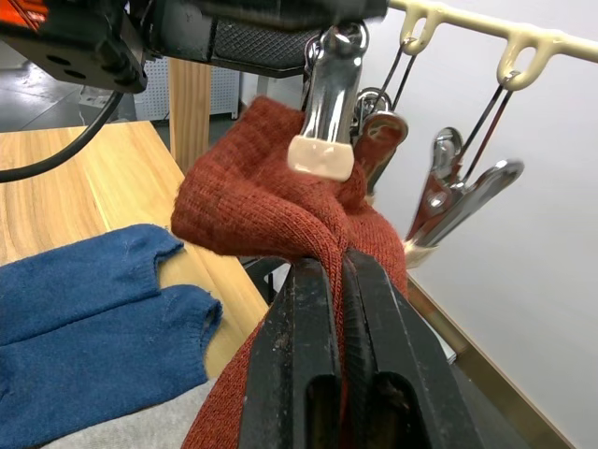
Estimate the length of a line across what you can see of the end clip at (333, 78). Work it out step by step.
True size ≈ 4.4 cm
Opposite edges: (317, 176), (342, 25)
Size in pixels = sqrt((342 - 317)^2 + (176 - 25)^2) = 153 px
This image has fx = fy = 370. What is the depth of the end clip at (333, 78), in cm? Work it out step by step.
Depth = focal length * true size / size in pixels = 370 * 4.4 / 153 = 10.6 cm
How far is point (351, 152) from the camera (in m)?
0.113
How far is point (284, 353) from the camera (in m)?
0.065
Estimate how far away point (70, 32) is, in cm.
10.0
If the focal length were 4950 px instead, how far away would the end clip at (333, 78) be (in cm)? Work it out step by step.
Depth = focal length * true size / size in pixels = 4950 * 4.4 / 153 = 142.4 cm
